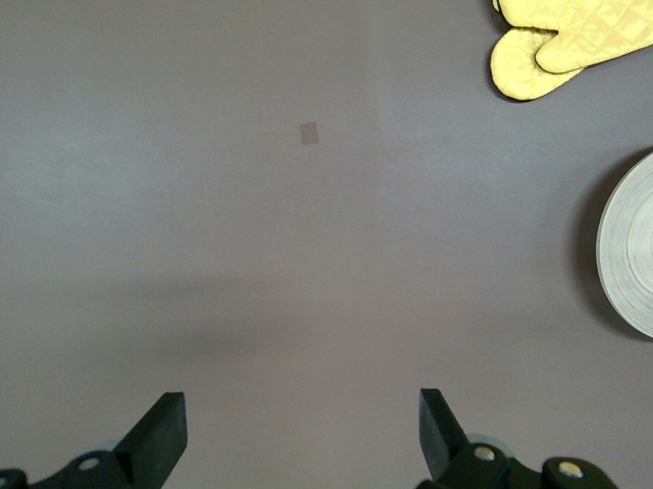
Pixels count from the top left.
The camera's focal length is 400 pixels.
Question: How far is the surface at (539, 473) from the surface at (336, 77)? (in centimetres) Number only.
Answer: 54.5

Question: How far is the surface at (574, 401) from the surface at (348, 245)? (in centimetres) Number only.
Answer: 43.0

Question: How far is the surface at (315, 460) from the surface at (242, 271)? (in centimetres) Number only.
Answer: 32.1

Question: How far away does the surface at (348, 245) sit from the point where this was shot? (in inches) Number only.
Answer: 22.8

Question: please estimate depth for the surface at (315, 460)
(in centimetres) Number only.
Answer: 61.7

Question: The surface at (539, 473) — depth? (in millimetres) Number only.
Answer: 103

